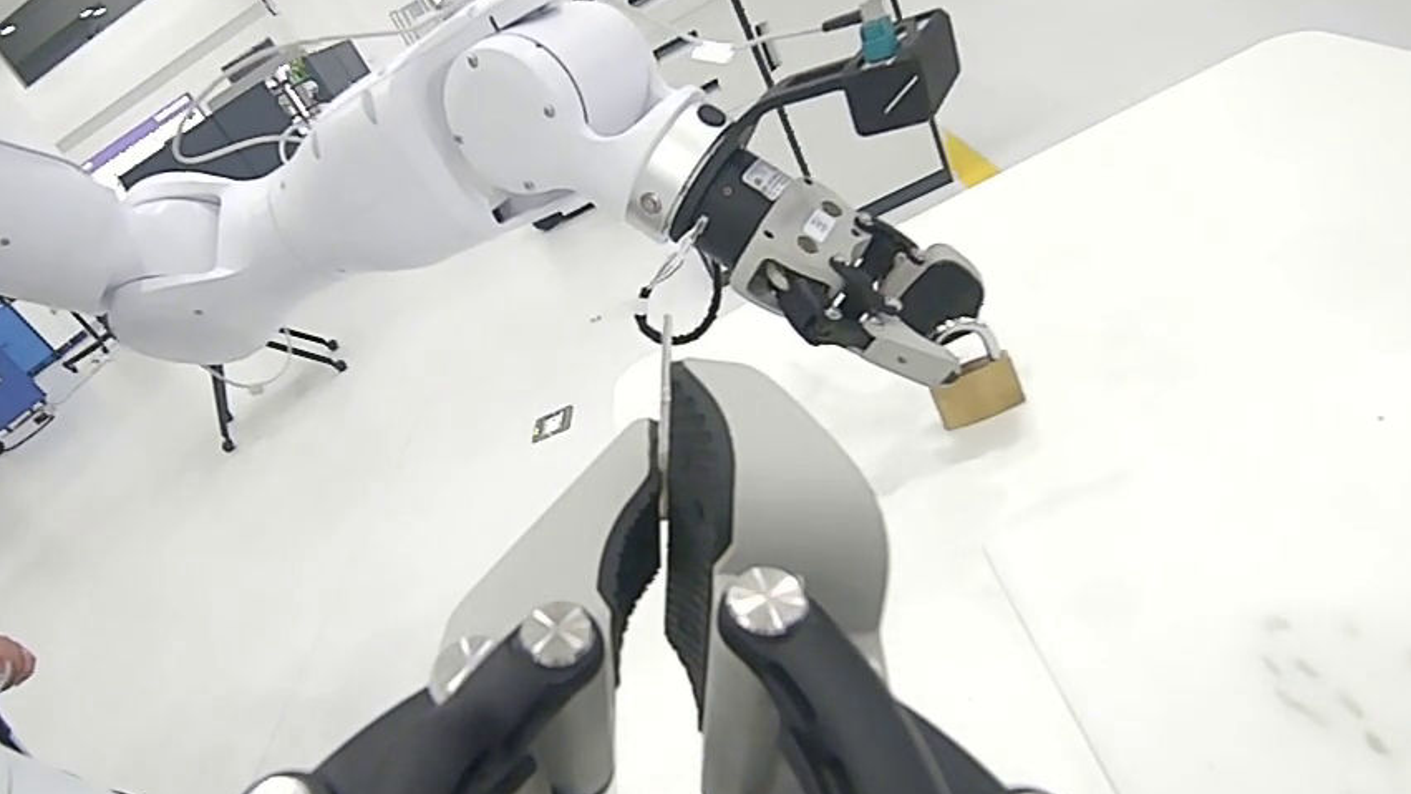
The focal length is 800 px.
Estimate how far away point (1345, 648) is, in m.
0.26
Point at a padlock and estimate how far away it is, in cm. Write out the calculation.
Location: (989, 385)
Opposite edges: (936, 386), (1011, 357)
Apparent size = sqrt((1011 - 936)^2 + (386 - 357)^2) = 80 px
Actual size ≈ 4.0 cm
Depth = focal length * actual size / apparent size = 800 * 4.0 / 80 = 40.0 cm
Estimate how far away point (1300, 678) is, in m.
0.26
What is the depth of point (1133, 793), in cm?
26.2
